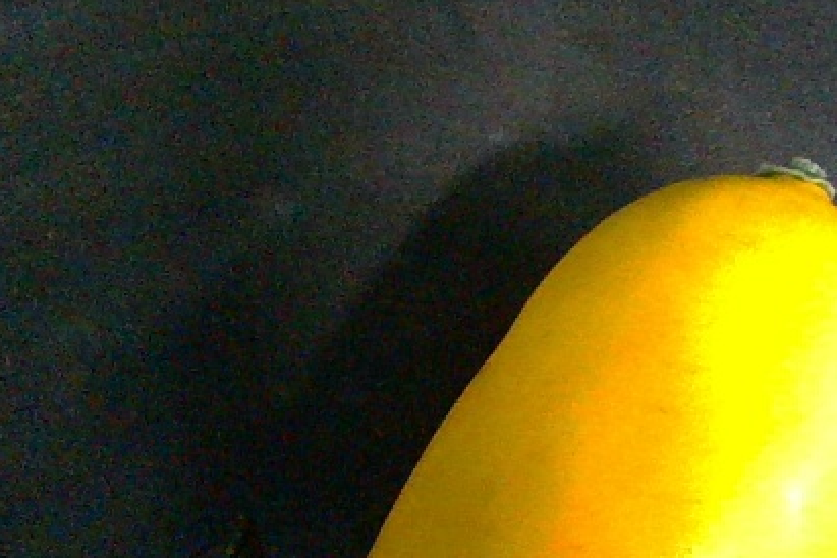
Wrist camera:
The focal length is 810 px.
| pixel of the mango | x=677, y=550 |
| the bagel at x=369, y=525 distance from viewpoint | no bagel in view |
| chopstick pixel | can't see any chopstick |
